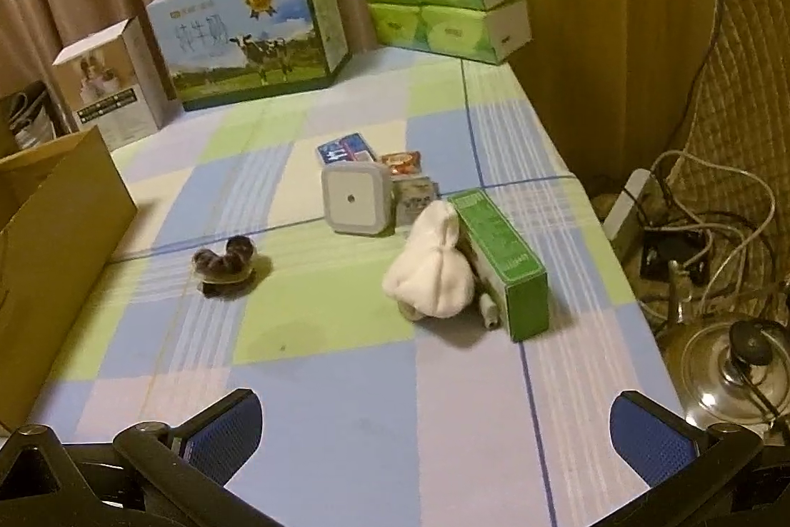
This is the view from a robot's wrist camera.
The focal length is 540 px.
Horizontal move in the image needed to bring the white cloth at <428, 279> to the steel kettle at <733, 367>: right.
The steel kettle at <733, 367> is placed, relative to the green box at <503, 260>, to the right in this shot.
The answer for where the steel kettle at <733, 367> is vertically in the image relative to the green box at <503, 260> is down.
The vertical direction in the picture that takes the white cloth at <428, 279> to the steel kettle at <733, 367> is down.
